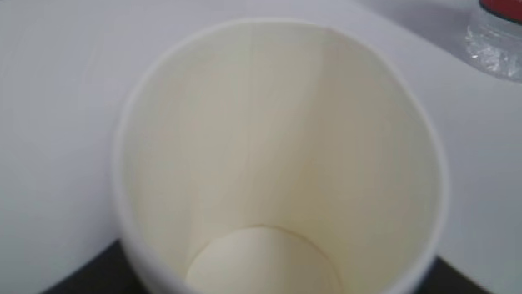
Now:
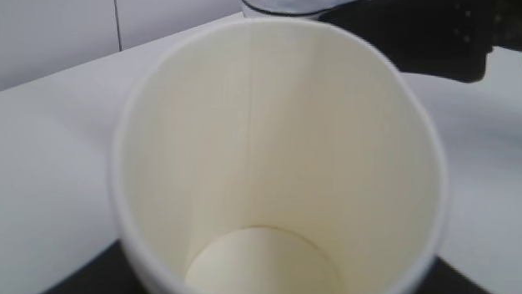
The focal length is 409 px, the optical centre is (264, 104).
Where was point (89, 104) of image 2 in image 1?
out of view
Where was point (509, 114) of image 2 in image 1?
out of view
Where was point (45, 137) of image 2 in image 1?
out of view
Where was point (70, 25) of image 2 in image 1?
out of view
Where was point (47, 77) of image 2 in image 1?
out of view
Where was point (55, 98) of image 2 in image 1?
out of view
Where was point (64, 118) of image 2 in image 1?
out of view
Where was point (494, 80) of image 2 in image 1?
out of view
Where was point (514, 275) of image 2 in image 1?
out of view
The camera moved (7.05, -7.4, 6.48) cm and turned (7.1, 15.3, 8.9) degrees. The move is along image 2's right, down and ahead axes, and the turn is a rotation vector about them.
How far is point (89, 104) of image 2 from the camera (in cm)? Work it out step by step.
Match in image 1: out of view, so can't triangulate
Estimated depth ≈ 32.9 cm
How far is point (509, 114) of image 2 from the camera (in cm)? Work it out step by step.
Match in image 1: out of view, so can't triangulate
Estimated depth ≈ 37.6 cm
